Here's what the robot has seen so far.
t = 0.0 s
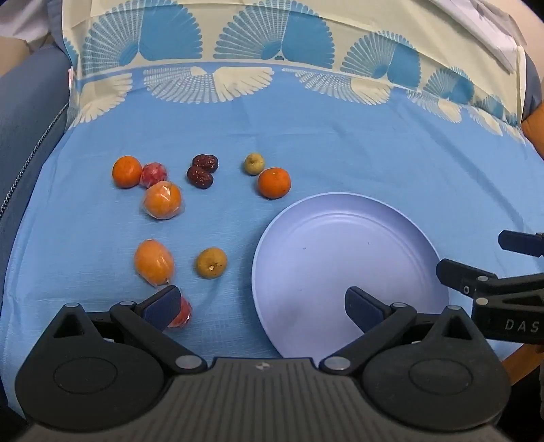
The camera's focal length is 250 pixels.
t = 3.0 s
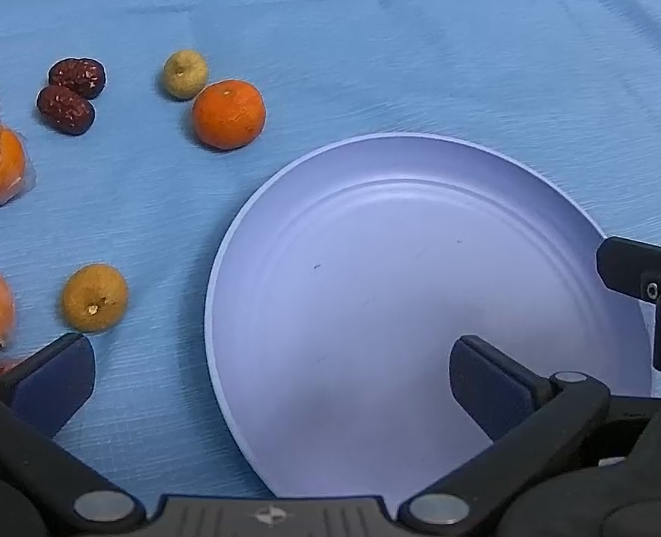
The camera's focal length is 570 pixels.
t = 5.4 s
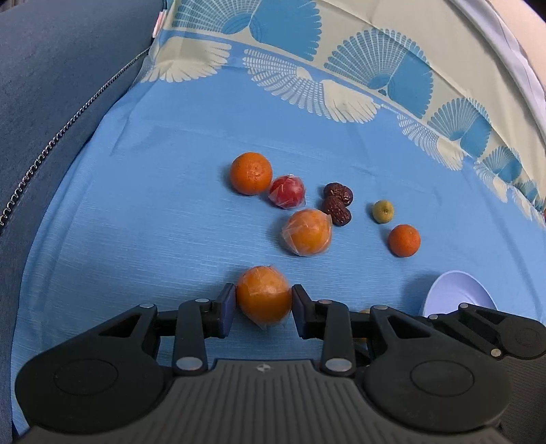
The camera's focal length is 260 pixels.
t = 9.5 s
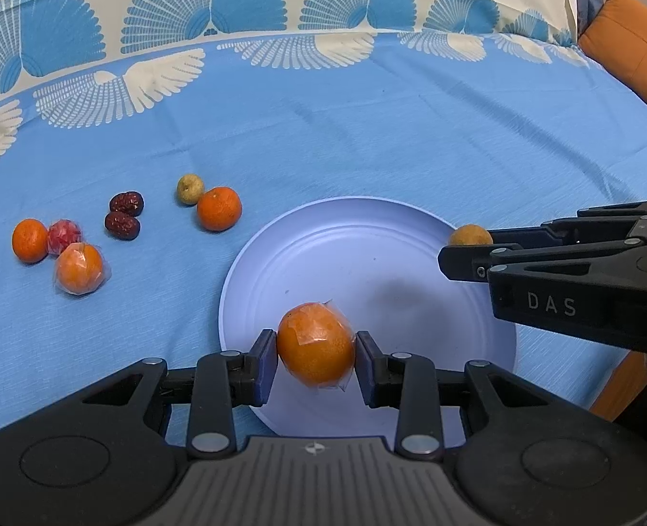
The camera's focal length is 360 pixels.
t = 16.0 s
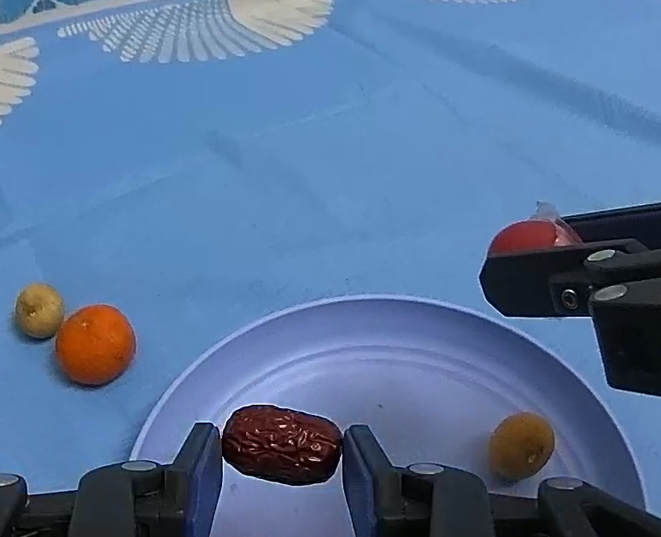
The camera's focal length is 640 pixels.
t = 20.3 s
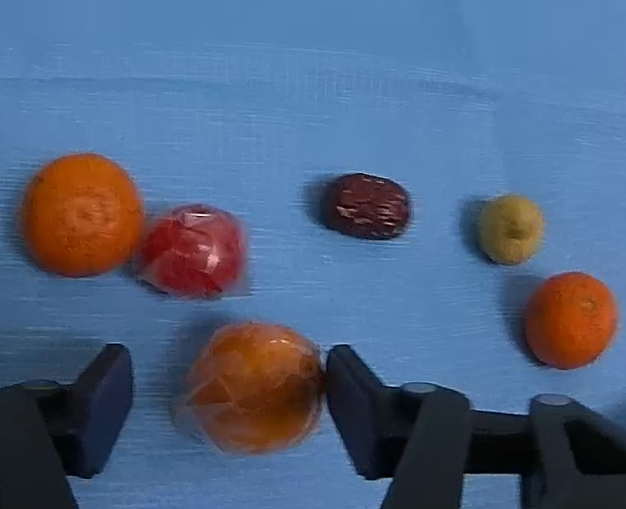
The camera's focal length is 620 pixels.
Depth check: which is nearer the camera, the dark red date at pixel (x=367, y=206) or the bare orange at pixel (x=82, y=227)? bare orange
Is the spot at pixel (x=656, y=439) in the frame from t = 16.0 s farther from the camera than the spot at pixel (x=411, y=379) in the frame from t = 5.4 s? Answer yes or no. yes
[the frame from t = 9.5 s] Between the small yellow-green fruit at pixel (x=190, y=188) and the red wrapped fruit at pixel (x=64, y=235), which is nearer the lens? red wrapped fruit
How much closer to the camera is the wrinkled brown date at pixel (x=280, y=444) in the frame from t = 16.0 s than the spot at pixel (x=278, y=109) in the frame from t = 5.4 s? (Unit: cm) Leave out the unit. 19.1
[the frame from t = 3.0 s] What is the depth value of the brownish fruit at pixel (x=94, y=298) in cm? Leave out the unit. 20.7
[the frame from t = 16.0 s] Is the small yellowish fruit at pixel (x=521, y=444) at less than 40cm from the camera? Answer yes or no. yes
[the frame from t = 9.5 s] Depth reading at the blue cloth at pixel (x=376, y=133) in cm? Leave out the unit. 37.5
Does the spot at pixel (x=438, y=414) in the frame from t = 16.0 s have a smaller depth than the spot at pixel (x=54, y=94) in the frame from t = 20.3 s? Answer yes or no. no
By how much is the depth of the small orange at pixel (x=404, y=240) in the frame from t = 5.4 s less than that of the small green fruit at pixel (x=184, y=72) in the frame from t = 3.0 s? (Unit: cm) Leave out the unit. 4.8
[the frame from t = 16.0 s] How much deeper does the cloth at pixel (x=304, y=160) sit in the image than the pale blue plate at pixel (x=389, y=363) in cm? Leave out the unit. 11.8
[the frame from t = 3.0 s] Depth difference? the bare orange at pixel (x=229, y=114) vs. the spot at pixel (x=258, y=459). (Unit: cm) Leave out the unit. 8.6
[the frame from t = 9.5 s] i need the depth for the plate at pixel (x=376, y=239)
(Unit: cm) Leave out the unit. 27.7
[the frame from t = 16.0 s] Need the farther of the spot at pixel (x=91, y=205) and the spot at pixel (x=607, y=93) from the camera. spot at pixel (x=607, y=93)
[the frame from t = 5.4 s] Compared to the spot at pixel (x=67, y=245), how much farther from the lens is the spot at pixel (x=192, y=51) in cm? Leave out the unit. 19.9
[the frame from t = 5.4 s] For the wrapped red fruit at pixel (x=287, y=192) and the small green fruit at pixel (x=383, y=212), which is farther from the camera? small green fruit
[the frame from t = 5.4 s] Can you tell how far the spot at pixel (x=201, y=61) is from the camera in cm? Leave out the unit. 36.0
